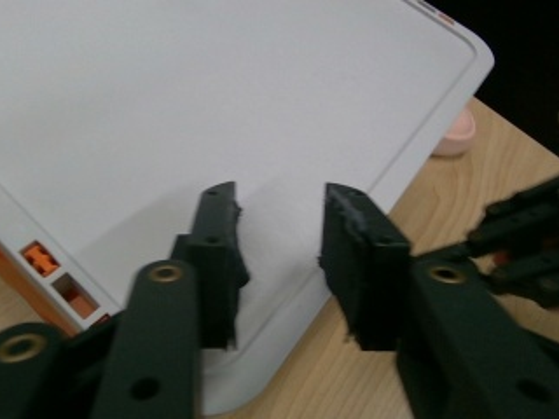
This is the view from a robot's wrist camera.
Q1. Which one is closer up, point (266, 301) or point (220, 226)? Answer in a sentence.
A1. I'd say point (220, 226).

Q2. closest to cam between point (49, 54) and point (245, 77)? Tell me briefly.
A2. Point (49, 54), I think.

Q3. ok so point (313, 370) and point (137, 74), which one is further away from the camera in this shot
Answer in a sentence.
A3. Point (313, 370) lies farther out.

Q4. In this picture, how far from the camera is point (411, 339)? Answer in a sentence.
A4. The depth is 71 mm.

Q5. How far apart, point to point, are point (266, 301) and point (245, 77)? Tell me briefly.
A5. Looks like 88 mm.

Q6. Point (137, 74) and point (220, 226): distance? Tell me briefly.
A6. Around 82 mm, point to point.

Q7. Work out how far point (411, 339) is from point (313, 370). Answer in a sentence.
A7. It's about 218 mm.

